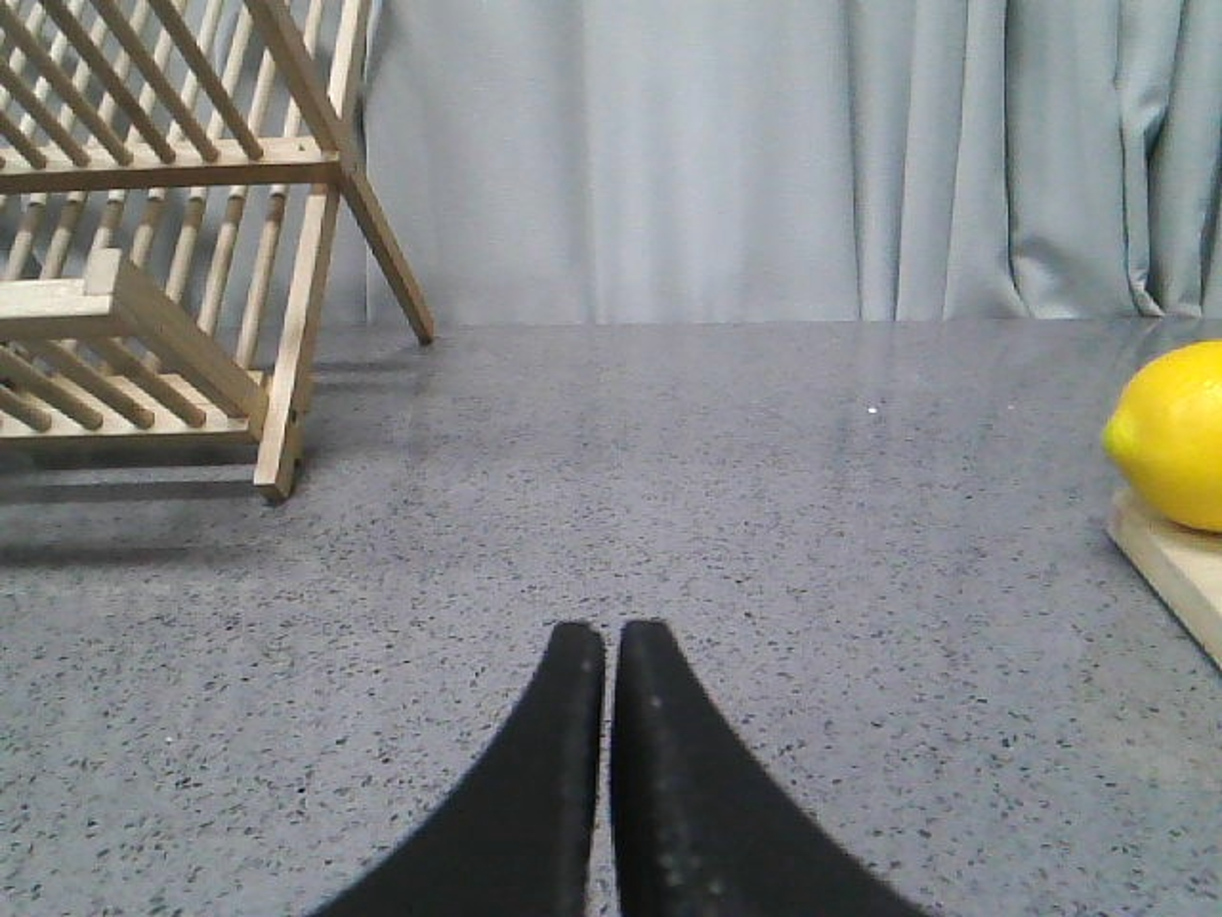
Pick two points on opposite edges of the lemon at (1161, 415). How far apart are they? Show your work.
Real size ≈ 5.1 cm
Edge pixels: (1161, 358), (1161, 512)
Size in pixels = 512 − 358 = 154 px
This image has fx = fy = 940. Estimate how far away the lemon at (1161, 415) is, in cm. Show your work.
Distance = focal length × real size / size in pixels = 940 × 5.1 / 154 = 31.1 cm
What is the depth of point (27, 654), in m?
0.32
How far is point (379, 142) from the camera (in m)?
0.68
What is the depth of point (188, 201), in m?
0.50
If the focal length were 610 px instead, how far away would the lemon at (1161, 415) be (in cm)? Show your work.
Distance = focal length × real size / size in pixels = 610 × 5.1 / 154 = 20.2 cm
